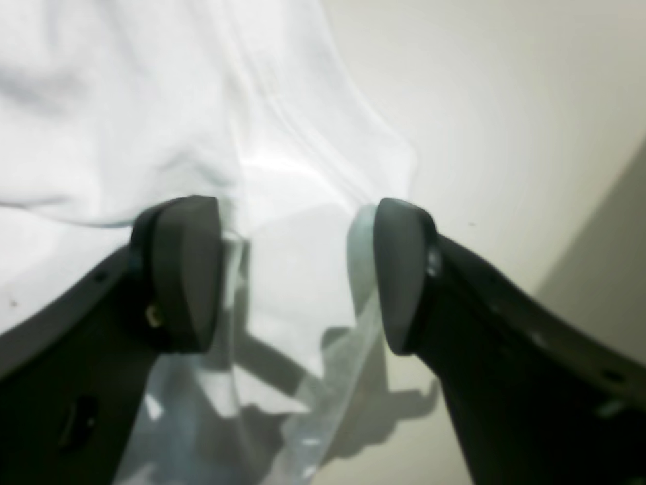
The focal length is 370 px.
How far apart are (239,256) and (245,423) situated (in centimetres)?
5.2

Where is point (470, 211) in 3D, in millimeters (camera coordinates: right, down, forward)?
(62, -13, 156)

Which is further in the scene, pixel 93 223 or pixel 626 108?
pixel 626 108

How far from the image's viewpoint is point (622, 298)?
0.20 m

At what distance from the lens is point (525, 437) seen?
61 mm

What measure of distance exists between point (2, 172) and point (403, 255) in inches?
4.10

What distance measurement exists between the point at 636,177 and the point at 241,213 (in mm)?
206

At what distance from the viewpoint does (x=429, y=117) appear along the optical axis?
0.473ft

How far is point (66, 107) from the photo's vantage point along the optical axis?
97 mm

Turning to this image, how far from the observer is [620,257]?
0.641 feet

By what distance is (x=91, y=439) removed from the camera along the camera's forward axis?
0.219 feet

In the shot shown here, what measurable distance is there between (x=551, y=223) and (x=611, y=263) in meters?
0.05

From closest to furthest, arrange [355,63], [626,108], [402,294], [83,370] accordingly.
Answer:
[83,370], [402,294], [355,63], [626,108]

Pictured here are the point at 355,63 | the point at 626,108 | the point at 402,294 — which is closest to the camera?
the point at 402,294

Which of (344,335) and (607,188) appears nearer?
(344,335)

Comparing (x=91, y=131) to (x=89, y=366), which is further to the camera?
(x=91, y=131)

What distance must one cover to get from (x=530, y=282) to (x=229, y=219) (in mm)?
142

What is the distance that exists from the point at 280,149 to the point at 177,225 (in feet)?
0.15

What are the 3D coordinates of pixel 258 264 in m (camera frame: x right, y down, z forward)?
(-0.020, 0.007, 0.116)

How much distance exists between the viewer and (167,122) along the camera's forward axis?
104mm

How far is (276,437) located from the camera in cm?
11.9

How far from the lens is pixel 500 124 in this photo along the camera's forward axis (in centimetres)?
15.7

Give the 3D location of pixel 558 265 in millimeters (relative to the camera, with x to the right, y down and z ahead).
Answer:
(114, 11, 179)
